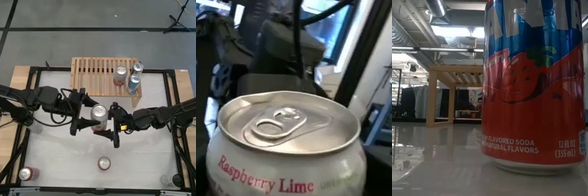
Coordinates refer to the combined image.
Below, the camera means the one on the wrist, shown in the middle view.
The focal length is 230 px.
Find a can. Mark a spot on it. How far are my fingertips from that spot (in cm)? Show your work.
Where the fingertips would meet: at (283, 155), depth ≈ 11.0 cm
Can: at (286, 170), depth ≈ 7.4 cm
Forward = object depth - fingertip depth = 7.4 - 11.0 = -3.6 cm
Right of the fingertips ≈ -0.2 cm
Down from the fingertips ≈ -0.1 cm
Straight-line distance = sqrt(forward^2 + right^2 + down^2) = sqrt((-3.6)^2 + (-0.2)^2 + (-0.1)^2) = 3.6 cm
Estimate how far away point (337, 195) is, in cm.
7.6
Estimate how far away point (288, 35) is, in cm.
20.5
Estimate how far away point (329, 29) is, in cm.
347.9
